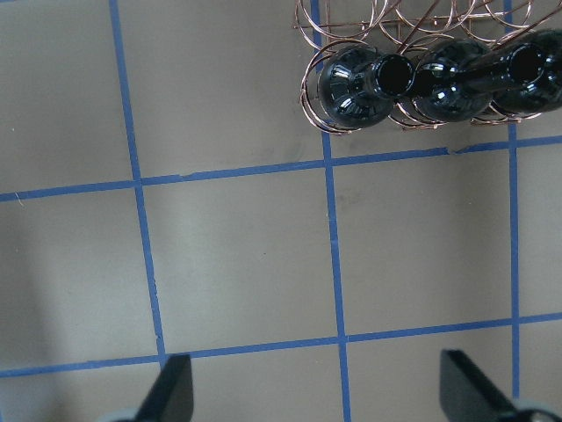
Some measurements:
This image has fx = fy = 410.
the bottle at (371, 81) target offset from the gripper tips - 1.8 inches right, 5.2 inches up, 4.6 inches forward.
